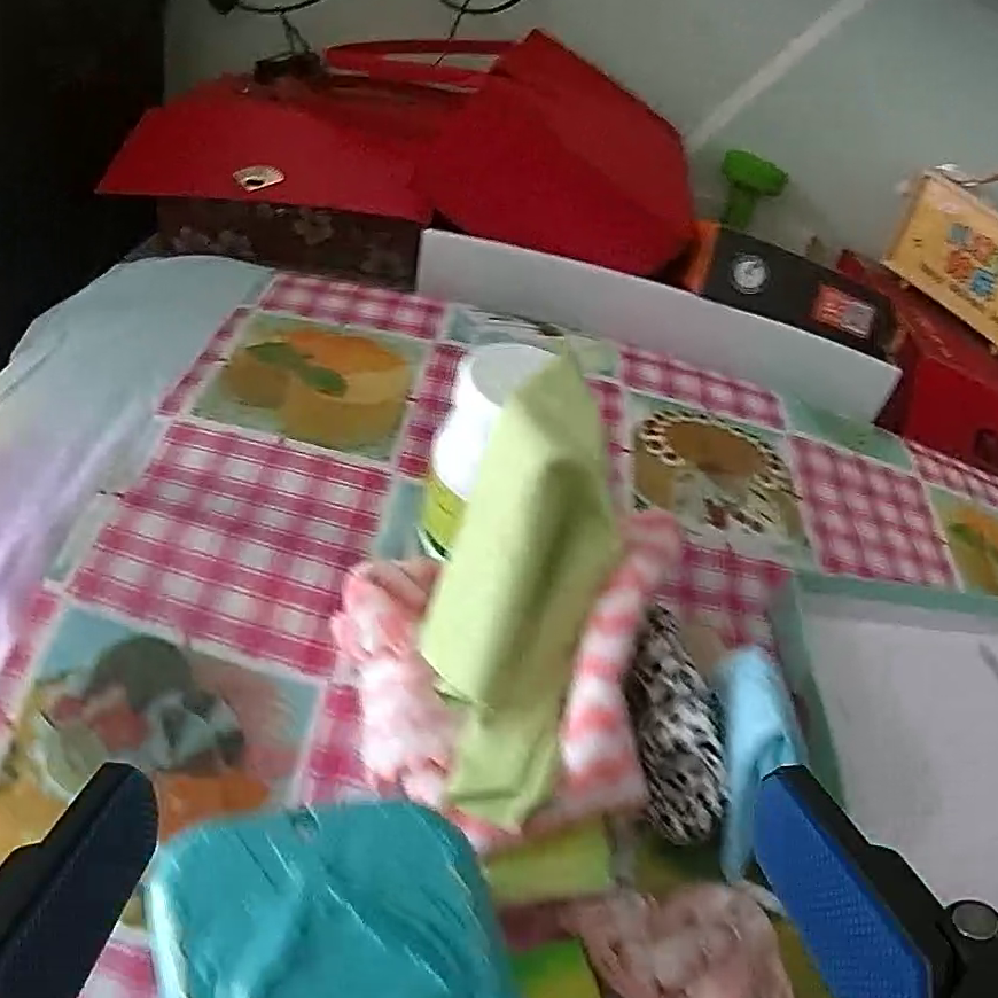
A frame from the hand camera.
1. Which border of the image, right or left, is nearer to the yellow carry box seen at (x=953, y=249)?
right
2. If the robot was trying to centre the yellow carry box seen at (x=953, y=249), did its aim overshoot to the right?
no
